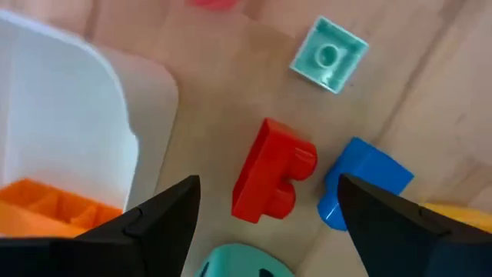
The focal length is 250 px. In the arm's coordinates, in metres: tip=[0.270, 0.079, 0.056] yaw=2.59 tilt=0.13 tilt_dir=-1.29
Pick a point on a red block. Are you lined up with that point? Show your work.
Red block: pixel (273, 173)
Where the gripper would land: (271, 155)
Gap right in the picture ≈ 0.001 m
Gap up in the picture ≈ -0.013 m
Picture right, in the arm's axes = (cos(yaw), sin(yaw)) = (cos(2.59), sin(2.59)) = (-0.852, 0.524)
Picture up, in the arm's axes = (-sin(yaw), cos(yaw)) = (-0.524, -0.852)
Move = gap right · picture right + gap up · picture up = 0.001 · (-0.852, 0.524) + (-0.013) · (-0.524, -0.852) = (0.006, 0.012) m
New position = tip + move = (0.270, 0.079) + (0.006, 0.012) = (0.276, 0.091) m
Distance to move = √(0.006² + 0.012²) = 0.013 m
Lined up (within 0.02 m)? 0.013 < 0.02, so yes
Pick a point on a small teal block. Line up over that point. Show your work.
Small teal block: pixel (330, 54)
Where the gripper would land: (271, 155)
Gap right in the picture ≈ 0.032 m
Gap up in the picture ≈ 0.057 m
Picture right, in the arm's axes = (cos(yaw), sin(yaw)) = (cos(2.59), sin(2.59)) = (-0.852, 0.524)
Picture up, in the arm's axes = (-sin(yaw), cos(yaw)) = (-0.524, -0.852)
Move = gap right · picture right + gap up · picture up = 0.032 · (-0.852, 0.524) + 0.057 · (-0.524, -0.852) = (-0.057, -0.032) m
New position = tip + move = (0.270, 0.079) + (-0.057, -0.032) = (0.213, 0.047) m
Distance to move = √((-0.057)² + (-0.032)²) = 0.065 m
Lined up to begin with (within 0.02 m)? 0.065 ≥ 0.02, so no
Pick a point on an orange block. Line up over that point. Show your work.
Orange block: pixel (46, 203)
Where the gripper would land: (271, 155)
Gap right in the picture ≈ -0.169 m
Gap up in the picture ≈ -0.048 m
Picture right, in the arm's axes = (cos(yaw), sin(yaw)) = (cos(2.59), sin(2.59)) = (-0.852, 0.524)
Picture up, in the arm's axes = (-sin(yaw), cos(yaw)) = (-0.524, -0.852)
Move = gap right · picture right + gap up · picture up = -0.169 · (-0.852, 0.524) + (-0.048) · (-0.524, -0.852) = (0.169, -0.048) m
New position = tip + move = (0.270, 0.079) + (0.169, -0.048) = (0.439, 0.031) m
Distance to move = √(0.169² + (-0.048)²) = 0.176 m
Lined up to begin with (within 0.02 m)? 0.176 ≥ 0.02, so no
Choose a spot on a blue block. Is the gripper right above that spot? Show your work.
Blue block: pixel (373, 167)
Where the gripper would land: (271, 155)
Gap right in the picture ≈ 0.059 m
Gap up in the picture ≈ -0.007 m
Picture right, in the arm's axes = (cos(yaw), sin(yaw)) = (cos(2.59), sin(2.59)) = (-0.852, 0.524)
Picture up, in the arm's axes = (-sin(yaw), cos(yaw)) = (-0.524, -0.852)
Move = gap right · picture right + gap up · picture up = 0.059 · (-0.852, 0.524) + (-0.007) · (-0.524, -0.852) = (-0.047, 0.037) m
New position = tip + move = (0.270, 0.079) + (-0.047, 0.037) = (0.223, 0.116) m
Distance to move = √((-0.047)² + 0.037²) = 0.060 m
Lined up (within 0.02 m)? 0.060 ≥ 0.02, so no
